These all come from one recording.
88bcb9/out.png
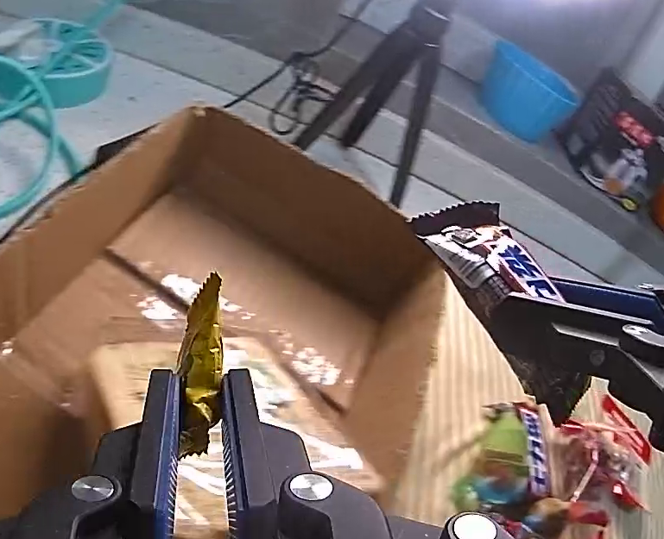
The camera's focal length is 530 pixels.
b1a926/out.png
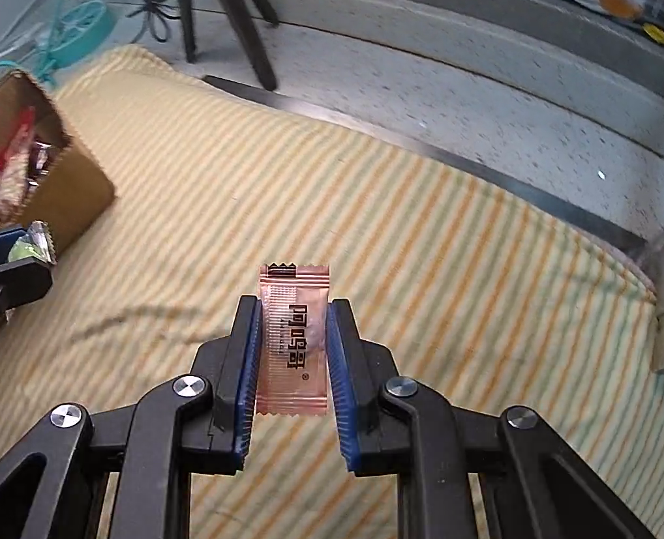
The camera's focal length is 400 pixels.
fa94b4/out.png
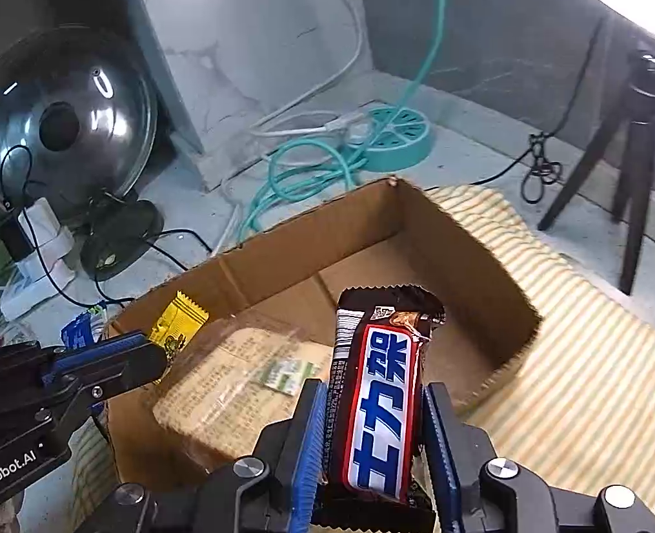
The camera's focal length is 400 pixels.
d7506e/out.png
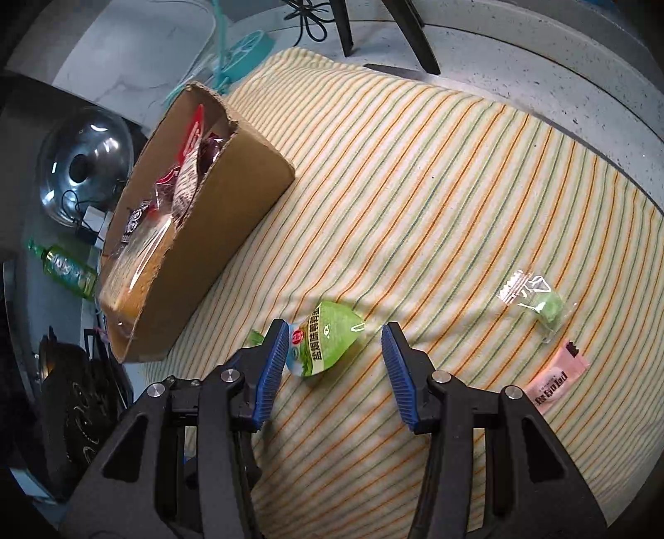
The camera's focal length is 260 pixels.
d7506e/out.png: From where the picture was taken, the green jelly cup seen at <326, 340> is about 122 mm away.
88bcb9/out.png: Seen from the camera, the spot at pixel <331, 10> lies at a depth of 455 mm.
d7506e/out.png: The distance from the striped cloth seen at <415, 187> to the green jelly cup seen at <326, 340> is 95 mm.
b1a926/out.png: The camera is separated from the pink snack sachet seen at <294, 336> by 126 mm.
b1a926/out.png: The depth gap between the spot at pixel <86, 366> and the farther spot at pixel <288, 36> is 133 mm.
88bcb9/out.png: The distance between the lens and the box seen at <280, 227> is 320 mm.
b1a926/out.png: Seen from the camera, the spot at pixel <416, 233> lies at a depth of 225 mm.
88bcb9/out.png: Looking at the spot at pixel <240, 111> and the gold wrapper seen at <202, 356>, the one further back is the spot at pixel <240, 111>.
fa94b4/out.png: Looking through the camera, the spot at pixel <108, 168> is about 526 mm away.
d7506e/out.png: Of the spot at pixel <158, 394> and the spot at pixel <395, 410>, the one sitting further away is the spot at pixel <395, 410>.
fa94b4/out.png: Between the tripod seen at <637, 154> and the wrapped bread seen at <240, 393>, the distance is 319 mm.
